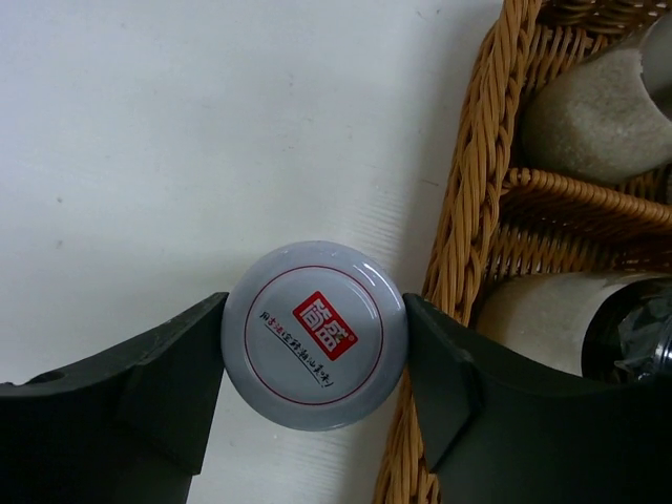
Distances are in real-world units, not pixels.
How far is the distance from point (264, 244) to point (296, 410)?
4.58 inches

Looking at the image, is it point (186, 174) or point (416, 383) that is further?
point (186, 174)

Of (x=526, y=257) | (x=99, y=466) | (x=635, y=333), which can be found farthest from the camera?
(x=526, y=257)

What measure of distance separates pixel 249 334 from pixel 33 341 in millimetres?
167

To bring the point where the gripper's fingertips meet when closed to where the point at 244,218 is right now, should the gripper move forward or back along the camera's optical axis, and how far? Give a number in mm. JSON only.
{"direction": "forward", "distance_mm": 76}

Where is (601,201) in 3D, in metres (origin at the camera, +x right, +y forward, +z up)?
(0.113, 0.169, 0.024)

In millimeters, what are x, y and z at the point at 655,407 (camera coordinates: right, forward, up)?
(30, 37, -14)

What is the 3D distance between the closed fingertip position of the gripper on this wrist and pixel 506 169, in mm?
98

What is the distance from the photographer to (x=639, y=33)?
0.509ft

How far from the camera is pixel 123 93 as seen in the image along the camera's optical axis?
228 mm

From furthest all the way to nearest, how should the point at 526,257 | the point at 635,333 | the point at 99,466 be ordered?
the point at 526,257 → the point at 635,333 → the point at 99,466

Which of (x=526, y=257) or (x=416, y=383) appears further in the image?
(x=526, y=257)

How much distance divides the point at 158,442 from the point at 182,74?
20.7 centimetres

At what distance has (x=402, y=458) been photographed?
0.166 metres

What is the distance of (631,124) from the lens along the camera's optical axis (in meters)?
0.161

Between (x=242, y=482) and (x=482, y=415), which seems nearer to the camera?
(x=482, y=415)

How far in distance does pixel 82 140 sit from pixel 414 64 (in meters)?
0.192

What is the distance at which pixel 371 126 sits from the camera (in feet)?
0.755

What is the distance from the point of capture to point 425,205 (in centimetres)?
22.9

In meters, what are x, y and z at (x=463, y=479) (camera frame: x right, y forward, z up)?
(0.027, 0.081, -0.044)

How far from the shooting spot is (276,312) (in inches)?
5.00

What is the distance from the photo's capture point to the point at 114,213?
8.84 inches

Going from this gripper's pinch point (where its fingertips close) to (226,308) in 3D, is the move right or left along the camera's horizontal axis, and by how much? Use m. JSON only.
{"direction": "left", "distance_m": 0.028}

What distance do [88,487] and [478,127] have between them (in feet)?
0.571

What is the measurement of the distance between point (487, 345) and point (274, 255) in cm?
6.9

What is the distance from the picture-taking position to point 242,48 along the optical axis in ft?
0.756

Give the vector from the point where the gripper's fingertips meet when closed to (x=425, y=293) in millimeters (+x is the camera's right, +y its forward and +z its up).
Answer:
(57, 71, -3)
